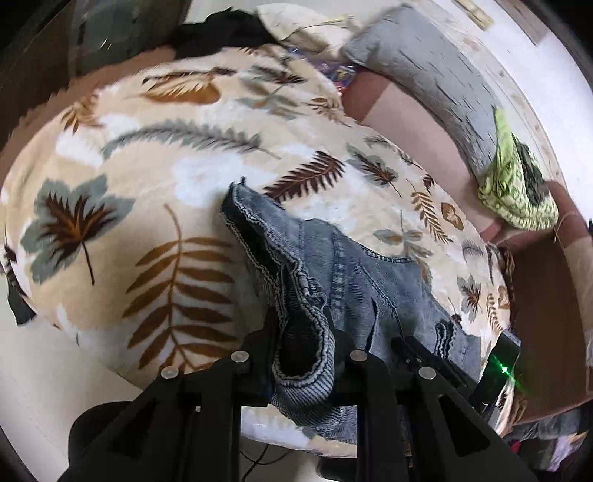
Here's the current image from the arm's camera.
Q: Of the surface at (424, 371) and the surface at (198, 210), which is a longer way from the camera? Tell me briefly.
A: The surface at (198, 210), by depth.
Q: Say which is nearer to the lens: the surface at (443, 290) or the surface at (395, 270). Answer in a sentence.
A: The nearer one is the surface at (395, 270).
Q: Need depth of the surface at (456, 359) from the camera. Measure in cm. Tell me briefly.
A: Maybe 27.5 cm.
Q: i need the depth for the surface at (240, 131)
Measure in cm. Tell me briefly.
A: Around 29.4 cm.
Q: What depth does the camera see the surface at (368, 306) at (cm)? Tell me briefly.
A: Roughly 23.6 cm from the viewpoint.
